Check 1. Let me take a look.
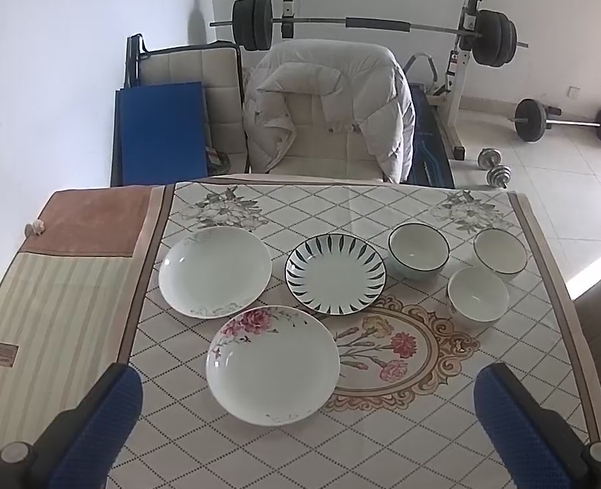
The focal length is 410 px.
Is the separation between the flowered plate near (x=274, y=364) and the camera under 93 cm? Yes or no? Yes.
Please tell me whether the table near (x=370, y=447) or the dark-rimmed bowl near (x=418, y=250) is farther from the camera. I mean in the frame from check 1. The dark-rimmed bowl is deeper.
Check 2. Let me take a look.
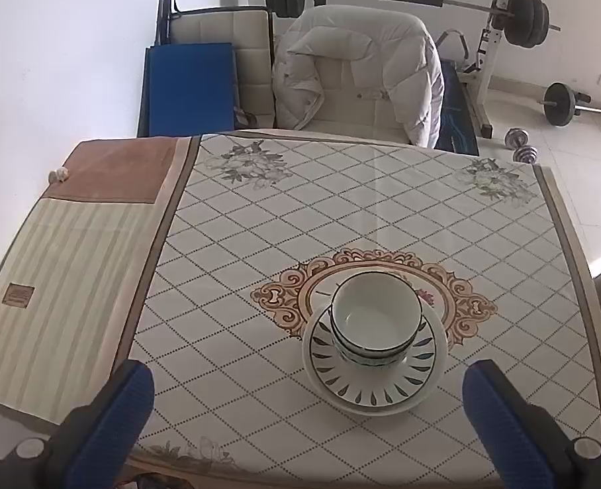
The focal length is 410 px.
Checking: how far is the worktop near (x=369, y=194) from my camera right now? Roughly 80.6 cm.
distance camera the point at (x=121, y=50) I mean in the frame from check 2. Roughly 106.2 cm from the viewpoint.
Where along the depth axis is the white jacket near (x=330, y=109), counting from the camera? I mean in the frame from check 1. Depth: 133.9 cm.
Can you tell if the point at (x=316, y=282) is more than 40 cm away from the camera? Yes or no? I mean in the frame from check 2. Yes.
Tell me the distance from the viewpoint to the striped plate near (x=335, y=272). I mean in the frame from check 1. Its depth is about 75.9 cm.
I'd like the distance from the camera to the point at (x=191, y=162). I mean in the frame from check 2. About 87.8 cm from the camera.
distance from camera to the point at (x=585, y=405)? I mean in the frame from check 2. 51.3 cm from the camera.
